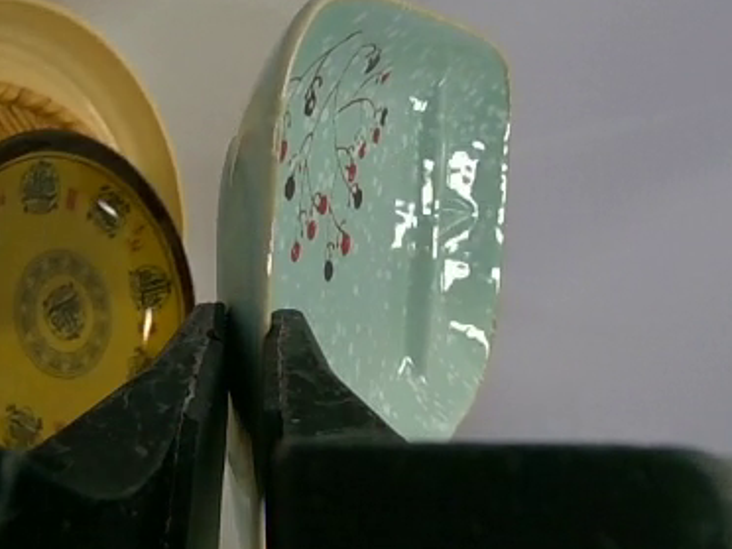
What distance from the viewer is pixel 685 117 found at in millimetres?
747

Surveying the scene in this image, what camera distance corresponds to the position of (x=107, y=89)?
359 mm

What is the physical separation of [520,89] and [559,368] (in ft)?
0.95

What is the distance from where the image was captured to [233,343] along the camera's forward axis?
13.9 centimetres

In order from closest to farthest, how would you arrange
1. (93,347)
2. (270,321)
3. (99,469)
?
(99,469) < (270,321) < (93,347)

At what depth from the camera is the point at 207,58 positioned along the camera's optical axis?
419 mm

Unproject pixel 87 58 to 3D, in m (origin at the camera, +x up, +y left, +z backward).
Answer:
(0.101, 0.129, -0.343)

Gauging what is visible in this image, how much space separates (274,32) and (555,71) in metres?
0.45

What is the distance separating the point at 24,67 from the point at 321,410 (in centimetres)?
28.2

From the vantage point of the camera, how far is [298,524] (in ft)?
0.11

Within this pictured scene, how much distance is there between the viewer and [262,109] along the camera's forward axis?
0.459 feet

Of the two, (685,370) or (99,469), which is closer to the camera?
(99,469)

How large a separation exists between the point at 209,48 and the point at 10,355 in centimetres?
20.9

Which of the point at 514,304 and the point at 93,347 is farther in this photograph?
the point at 514,304

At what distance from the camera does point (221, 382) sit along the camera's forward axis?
0.358 ft

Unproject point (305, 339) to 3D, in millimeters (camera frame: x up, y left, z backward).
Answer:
(-10, 10, -122)

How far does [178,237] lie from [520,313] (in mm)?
524

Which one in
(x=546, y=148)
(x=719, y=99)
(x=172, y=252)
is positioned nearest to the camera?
(x=172, y=252)

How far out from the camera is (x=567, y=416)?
2.725 feet

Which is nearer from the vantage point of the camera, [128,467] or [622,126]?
[128,467]

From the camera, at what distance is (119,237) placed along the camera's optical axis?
1.156 feet

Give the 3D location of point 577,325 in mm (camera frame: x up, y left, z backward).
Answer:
(-51, -212, -813)

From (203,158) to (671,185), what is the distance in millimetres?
498
